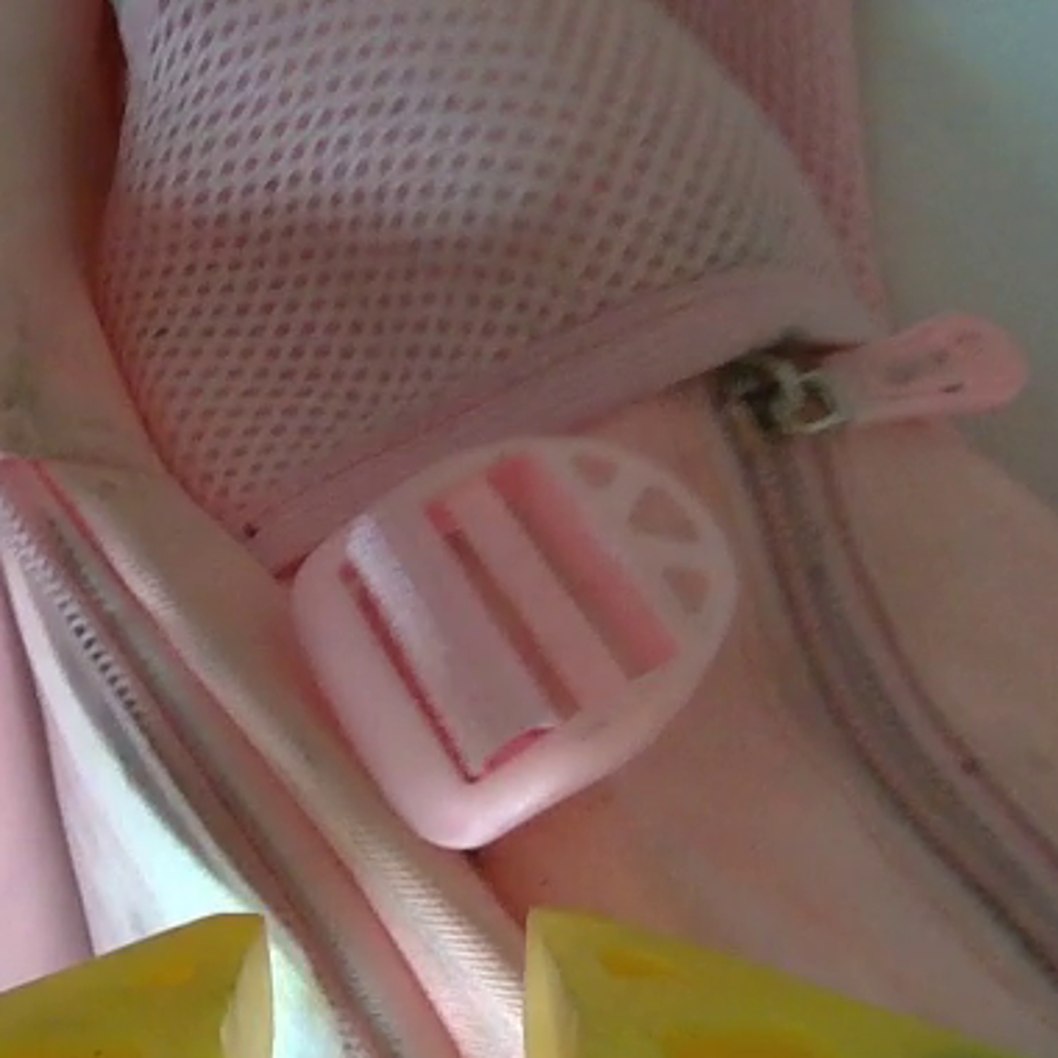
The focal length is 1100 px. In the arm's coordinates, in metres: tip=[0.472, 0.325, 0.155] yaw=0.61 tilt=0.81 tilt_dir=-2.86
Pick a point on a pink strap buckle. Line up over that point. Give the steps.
Pink strap buckle: at (524, 616)
Going straight down, the gripper lands at: (573, 856)
Offset right in the image ≈ -0.003 m
Offset up in the image ≈ 0.025 m
Image right, in the arm's axes = (cos(yaw), sin(yaw)) = (cos(0.61), sin(0.61)) = (0.820, 0.573)
Image up, in the arm's axes = (-sin(yaw), cos(yaw)) = (-0.573, 0.820)
Move = offset right × image right + offset up × image up = -0.003 × (0.820, 0.573) + 0.025 × (-0.573, 0.820) = (-0.017, 0.019) m
Goal = tip + move = (0.472, 0.325) + (-0.017, 0.019) = (0.455, 0.344) m
Length of the move = √((-0.017)² + 0.019²) = 0.025 m
Lined up to begin with (within 0.02 m)? 0.025 ≥ 0.02, so no
